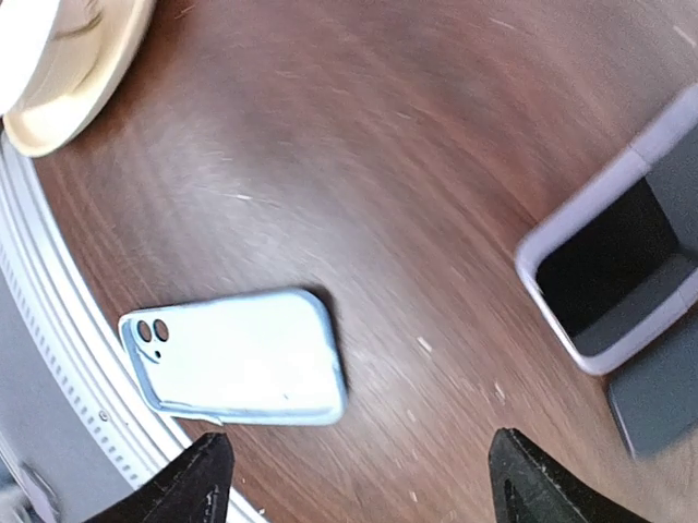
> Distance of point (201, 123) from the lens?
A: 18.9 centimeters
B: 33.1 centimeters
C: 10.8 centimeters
A
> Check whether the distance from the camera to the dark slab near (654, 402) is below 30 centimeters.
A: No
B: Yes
B
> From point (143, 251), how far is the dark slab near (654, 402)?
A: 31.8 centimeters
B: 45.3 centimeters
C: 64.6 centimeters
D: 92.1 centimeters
A
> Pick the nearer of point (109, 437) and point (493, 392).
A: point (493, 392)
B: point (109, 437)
A
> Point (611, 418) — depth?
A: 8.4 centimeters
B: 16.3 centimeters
B
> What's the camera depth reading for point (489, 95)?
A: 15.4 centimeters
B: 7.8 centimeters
A
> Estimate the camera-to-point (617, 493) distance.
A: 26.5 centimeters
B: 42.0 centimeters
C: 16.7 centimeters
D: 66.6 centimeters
C
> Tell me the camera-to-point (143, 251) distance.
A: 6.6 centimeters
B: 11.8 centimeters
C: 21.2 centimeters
C
